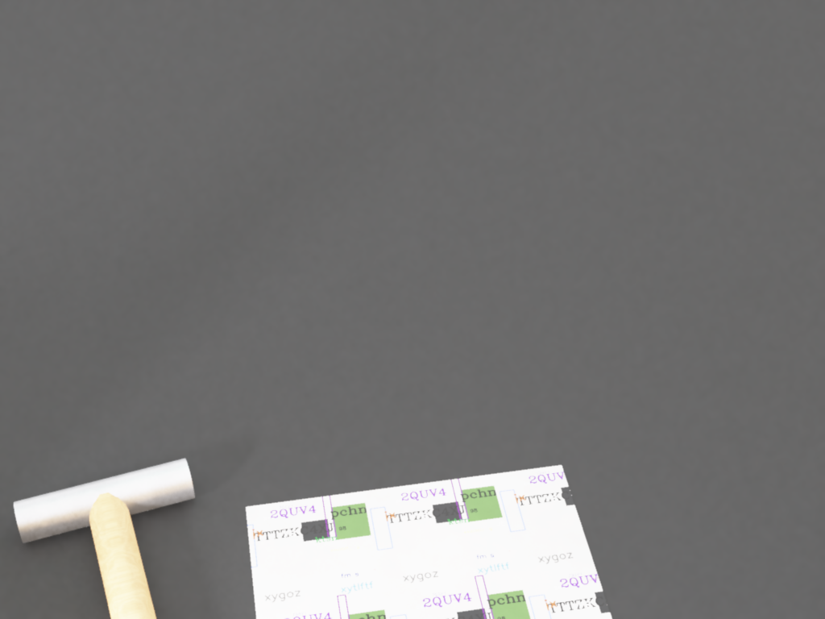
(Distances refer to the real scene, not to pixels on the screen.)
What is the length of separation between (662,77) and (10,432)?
2.207 feet

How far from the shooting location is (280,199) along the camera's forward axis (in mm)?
1149

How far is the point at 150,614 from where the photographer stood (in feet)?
2.671

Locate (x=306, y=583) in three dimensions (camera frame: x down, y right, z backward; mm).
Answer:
(168, -65, -855)

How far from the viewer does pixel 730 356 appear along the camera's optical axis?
100.2cm

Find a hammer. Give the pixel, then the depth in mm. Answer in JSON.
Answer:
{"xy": [110, 525], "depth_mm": 858}

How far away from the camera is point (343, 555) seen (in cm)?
87.1

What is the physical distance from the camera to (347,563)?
86.6cm

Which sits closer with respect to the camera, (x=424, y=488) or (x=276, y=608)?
(x=276, y=608)

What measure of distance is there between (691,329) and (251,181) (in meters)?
0.389

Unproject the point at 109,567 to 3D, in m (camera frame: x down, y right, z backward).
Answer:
(0.155, -0.183, -0.837)

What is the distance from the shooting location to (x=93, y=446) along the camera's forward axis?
944 mm

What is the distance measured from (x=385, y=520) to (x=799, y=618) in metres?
0.261

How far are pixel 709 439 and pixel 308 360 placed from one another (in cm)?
28.7

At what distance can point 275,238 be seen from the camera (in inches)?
43.71

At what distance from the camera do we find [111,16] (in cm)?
137.8

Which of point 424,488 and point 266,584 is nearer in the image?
point 266,584

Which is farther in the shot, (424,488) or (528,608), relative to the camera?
(424,488)
